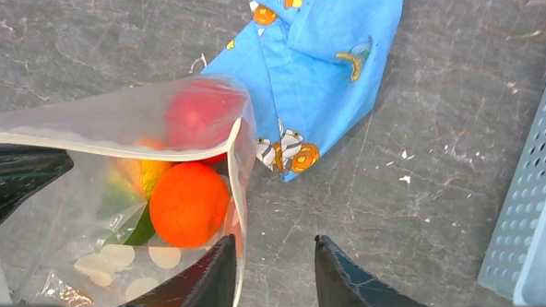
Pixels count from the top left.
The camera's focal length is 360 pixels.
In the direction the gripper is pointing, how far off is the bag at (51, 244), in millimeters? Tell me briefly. Around 127 millimetres forward.
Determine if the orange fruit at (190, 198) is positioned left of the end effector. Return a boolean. true
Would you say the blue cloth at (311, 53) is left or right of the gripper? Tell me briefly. Right for the blue cloth at (311, 53).
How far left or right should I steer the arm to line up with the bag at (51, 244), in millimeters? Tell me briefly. Maybe 247 millimetres to the left.
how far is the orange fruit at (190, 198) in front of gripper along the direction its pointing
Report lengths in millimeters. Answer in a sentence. The orange fruit at (190, 198) is 113 millimetres ahead.
